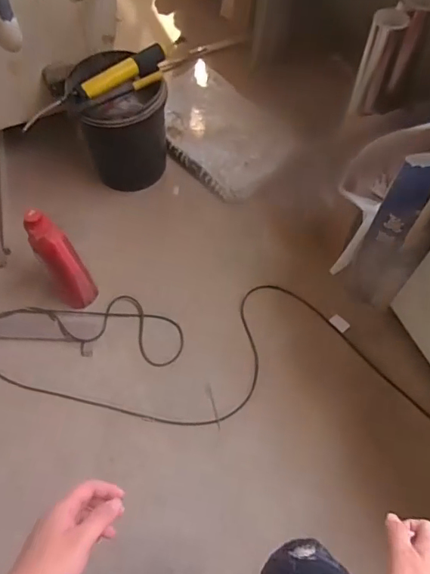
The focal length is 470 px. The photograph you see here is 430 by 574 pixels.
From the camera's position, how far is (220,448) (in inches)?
52.76

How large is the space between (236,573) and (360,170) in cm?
115.7

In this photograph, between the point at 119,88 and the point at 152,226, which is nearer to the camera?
the point at 119,88

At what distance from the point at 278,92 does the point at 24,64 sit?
1191 millimetres

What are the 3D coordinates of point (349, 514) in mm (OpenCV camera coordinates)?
(353, 599, 1217)

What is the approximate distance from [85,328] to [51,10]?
103.8 centimetres

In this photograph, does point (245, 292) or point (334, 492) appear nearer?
point (334, 492)

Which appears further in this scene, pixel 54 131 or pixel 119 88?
pixel 54 131

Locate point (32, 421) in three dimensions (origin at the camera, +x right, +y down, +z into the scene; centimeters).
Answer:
(-48.3, 35.7, 121.8)

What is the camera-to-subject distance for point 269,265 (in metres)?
1.556

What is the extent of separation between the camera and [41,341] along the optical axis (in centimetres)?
146.6

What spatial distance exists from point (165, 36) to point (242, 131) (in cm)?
65.8

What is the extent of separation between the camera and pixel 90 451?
1251 millimetres

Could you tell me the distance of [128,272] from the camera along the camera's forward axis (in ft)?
5.201

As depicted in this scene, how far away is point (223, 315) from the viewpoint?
1.509 metres

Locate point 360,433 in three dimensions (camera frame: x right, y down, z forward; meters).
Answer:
(0.404, 0.406, 1.289)

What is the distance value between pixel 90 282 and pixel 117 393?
368 millimetres

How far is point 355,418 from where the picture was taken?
4.290 ft

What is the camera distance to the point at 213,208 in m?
1.771

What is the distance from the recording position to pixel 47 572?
40.5 centimetres

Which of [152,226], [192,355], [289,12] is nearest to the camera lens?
[192,355]

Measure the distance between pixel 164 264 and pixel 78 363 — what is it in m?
0.433

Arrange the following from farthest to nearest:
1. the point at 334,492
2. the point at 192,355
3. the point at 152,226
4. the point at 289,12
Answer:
1. the point at 289,12
2. the point at 152,226
3. the point at 192,355
4. the point at 334,492
